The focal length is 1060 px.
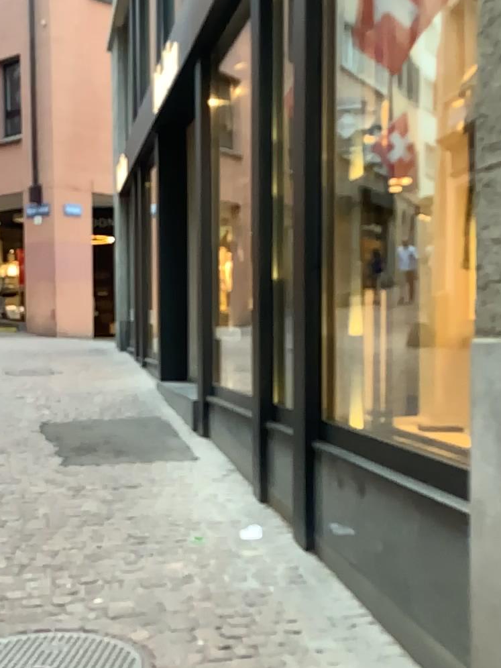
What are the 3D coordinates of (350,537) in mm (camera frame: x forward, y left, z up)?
(4153, -391, -798)

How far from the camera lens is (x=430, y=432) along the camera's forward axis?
16.0 ft

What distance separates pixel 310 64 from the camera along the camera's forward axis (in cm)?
486

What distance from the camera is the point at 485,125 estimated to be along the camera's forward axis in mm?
2504

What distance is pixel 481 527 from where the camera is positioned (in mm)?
2597

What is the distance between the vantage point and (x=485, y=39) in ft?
8.21

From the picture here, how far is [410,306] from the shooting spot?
16.4 feet

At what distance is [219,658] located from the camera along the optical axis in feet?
11.4

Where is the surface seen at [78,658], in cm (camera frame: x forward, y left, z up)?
(348, 57, -108)

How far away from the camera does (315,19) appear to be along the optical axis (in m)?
4.83

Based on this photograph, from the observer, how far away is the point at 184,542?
491 cm
